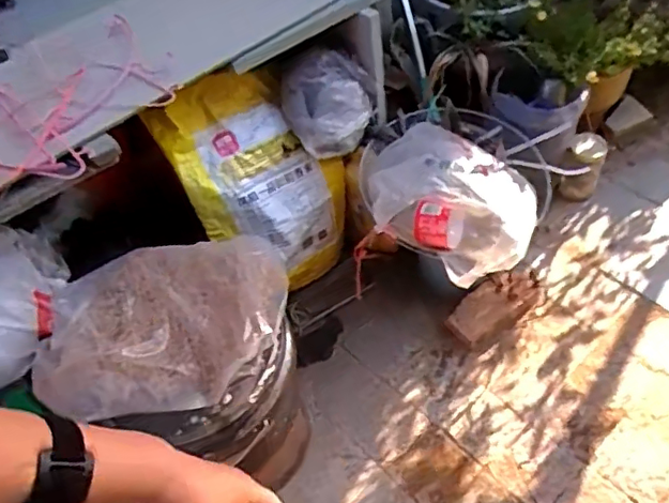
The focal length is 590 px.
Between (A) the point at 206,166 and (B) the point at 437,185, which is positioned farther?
(A) the point at 206,166

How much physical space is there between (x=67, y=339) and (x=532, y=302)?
1.00 metres

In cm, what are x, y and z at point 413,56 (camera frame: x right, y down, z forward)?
(23.3, -56.9, 172.4)

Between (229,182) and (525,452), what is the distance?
0.89 meters

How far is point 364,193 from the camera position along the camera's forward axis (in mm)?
1425

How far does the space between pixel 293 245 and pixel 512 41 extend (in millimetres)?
810

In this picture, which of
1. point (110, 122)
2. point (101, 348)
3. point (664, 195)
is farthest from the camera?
point (664, 195)

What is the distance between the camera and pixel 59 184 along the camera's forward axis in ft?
3.50

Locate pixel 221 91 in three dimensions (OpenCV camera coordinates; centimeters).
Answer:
(-25.9, -36.9, 139.9)

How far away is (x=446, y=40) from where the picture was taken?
164.7cm

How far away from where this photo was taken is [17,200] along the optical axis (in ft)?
3.50

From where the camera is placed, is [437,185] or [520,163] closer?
[437,185]

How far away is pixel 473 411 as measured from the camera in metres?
1.32

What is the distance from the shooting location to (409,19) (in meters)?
1.60

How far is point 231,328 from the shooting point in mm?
1044

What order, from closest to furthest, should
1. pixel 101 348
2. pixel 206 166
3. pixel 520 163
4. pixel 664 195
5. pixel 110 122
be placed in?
pixel 101 348
pixel 110 122
pixel 206 166
pixel 520 163
pixel 664 195

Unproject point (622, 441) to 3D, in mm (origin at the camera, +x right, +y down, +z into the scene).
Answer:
(626, 414, 1240)

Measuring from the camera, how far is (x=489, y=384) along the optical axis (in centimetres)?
135.5

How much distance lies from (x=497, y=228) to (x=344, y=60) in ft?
1.73

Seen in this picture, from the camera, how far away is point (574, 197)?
1637 millimetres

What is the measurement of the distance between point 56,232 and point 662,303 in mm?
1461

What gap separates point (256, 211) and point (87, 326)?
0.46 metres

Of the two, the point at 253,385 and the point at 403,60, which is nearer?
the point at 253,385
